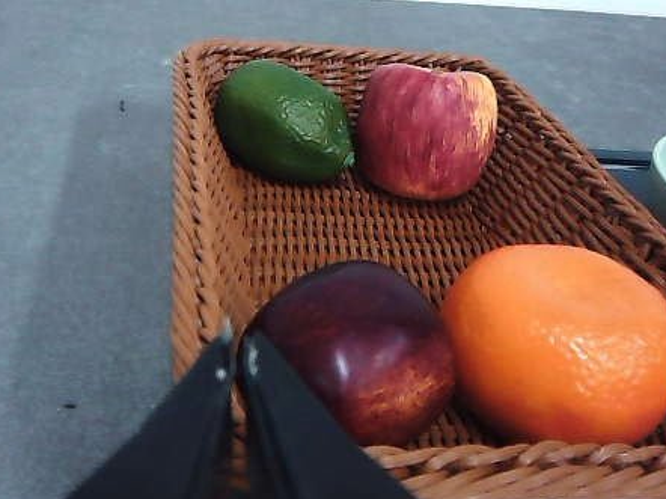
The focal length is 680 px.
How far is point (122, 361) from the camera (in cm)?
27.6
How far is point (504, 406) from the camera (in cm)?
21.9
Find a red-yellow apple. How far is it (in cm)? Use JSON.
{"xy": [425, 128], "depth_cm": 33.6}
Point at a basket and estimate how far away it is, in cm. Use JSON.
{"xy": [271, 228], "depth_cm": 34.3}
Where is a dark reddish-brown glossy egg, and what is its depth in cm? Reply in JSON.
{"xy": [354, 350], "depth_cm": 19.9}
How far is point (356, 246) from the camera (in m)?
0.34
